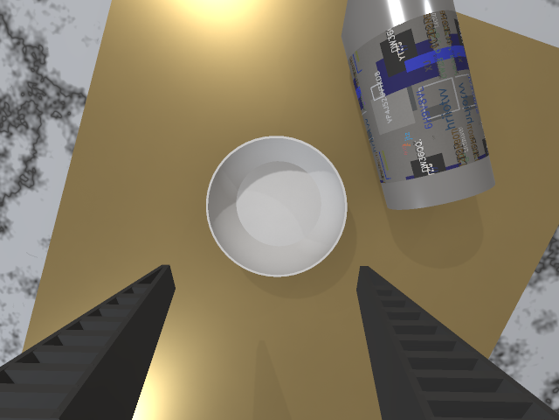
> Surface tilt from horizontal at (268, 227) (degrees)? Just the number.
0
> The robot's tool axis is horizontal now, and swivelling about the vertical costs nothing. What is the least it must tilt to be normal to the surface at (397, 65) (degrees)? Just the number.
64
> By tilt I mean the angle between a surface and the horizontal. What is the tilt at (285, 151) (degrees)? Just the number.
51
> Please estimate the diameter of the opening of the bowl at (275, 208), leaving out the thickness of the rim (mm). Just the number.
80
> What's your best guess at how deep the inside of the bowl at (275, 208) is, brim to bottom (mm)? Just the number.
21
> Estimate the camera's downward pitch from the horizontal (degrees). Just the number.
81
